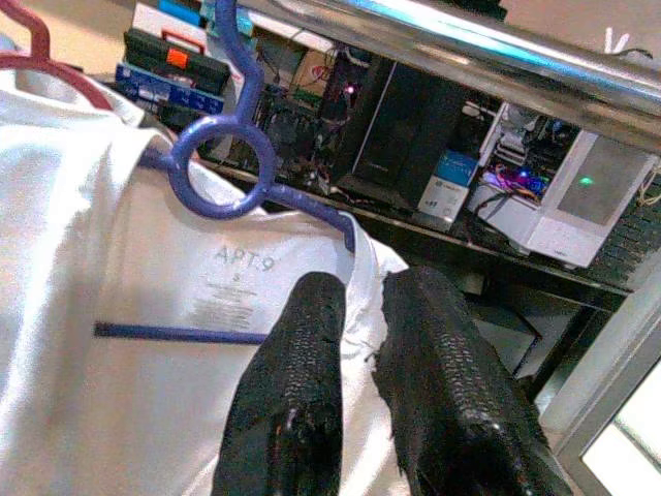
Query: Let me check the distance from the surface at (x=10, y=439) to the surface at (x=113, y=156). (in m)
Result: around 0.12 m
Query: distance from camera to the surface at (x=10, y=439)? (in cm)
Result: around 15 cm
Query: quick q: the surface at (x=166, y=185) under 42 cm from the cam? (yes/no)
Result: yes
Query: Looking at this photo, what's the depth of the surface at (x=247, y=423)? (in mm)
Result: around 64 mm
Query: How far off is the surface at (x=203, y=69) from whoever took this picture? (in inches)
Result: around 45 in
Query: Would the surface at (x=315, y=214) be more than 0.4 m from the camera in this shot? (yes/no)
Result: no
